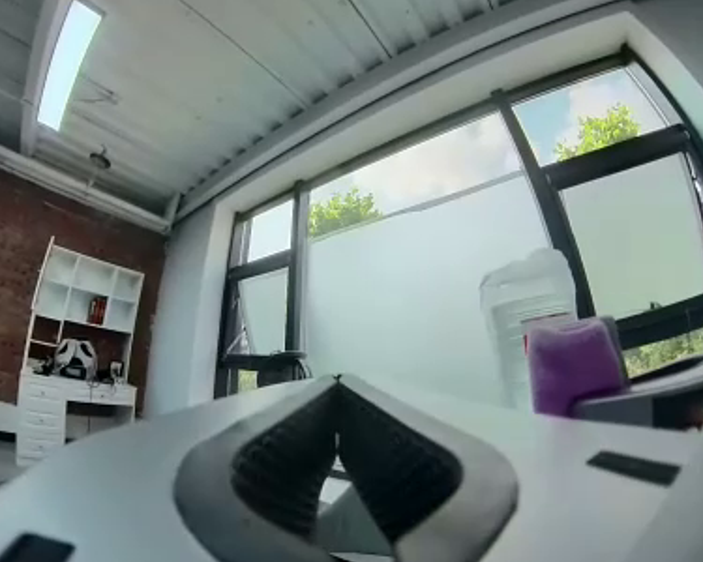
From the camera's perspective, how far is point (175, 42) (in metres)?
1.18

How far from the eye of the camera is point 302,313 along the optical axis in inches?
80.67

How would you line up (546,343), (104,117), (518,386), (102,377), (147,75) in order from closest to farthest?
(546,343), (518,386), (147,75), (104,117), (102,377)

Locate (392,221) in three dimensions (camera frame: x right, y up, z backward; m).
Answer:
(0.272, 0.380, -1.801)

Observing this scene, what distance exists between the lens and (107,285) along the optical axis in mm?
2301

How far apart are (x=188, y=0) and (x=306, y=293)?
207.5 cm

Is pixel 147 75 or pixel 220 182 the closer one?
pixel 147 75

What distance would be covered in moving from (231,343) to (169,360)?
703 mm

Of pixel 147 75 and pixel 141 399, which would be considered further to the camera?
pixel 141 399

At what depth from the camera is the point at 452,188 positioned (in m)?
1.60

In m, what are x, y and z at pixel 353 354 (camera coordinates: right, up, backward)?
(0.014, -0.465, -1.770)

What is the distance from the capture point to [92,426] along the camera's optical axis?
2046 mm

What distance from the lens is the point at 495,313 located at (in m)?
0.79

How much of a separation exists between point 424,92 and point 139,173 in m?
2.90

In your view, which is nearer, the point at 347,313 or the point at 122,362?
the point at 347,313

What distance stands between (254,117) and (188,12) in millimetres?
930

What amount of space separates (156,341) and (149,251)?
1075 millimetres

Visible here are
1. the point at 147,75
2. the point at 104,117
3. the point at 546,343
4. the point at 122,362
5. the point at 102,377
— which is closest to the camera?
the point at 546,343

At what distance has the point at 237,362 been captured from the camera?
2.29 meters

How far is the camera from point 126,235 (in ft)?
8.73

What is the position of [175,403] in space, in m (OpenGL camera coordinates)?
(-1.567, -1.169, -2.248)

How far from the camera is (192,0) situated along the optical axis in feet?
3.15

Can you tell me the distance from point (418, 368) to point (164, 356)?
2497 mm
